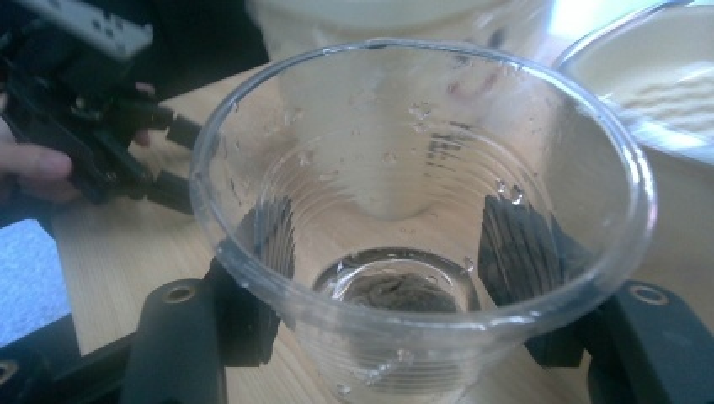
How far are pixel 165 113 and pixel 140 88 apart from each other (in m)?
0.03

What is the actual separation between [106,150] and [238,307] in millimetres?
207

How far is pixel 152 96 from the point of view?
1.005ft

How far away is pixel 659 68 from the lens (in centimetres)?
16.6

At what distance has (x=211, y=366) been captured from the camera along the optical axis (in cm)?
5.3

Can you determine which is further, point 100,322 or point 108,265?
point 108,265

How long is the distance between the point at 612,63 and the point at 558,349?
148 mm

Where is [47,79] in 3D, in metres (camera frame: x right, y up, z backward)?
(-0.179, 0.071, -0.211)

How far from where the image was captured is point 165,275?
0.24 metres

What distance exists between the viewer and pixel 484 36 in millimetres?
201

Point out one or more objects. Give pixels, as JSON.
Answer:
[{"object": "clear plastic cup", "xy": [421, 228]}]

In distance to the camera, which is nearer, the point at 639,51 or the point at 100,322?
the point at 639,51

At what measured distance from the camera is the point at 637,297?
2.53 inches

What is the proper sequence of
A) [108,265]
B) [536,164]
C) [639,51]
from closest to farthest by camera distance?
[536,164] → [639,51] → [108,265]

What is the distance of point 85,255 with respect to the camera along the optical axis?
258 millimetres

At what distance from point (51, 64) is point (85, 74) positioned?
16 mm

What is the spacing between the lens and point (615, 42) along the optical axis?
161mm

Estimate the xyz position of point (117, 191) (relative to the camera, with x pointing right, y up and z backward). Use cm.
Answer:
(-14.6, 0.6, -22.2)
